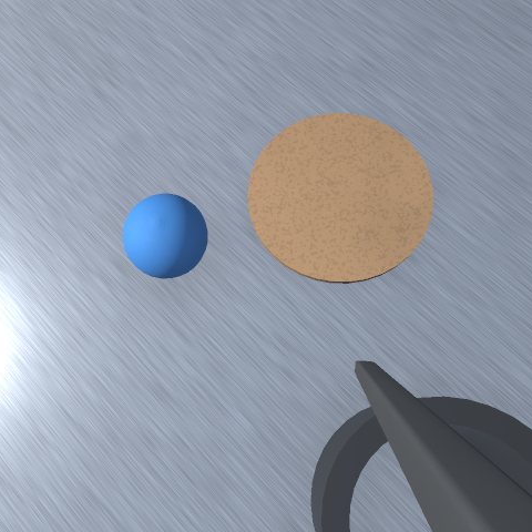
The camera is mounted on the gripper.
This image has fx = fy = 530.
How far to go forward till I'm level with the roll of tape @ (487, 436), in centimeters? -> About 3.9 cm along the axis.
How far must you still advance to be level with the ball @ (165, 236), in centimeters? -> Looks like 10.1 cm.
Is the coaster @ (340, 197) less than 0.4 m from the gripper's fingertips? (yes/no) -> yes
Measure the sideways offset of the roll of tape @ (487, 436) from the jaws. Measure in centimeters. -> Close to 12.2 cm right.
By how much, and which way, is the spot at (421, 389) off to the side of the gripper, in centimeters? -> Should be 11.7 cm right.
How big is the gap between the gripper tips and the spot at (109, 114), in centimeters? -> It measures 20.5 cm.
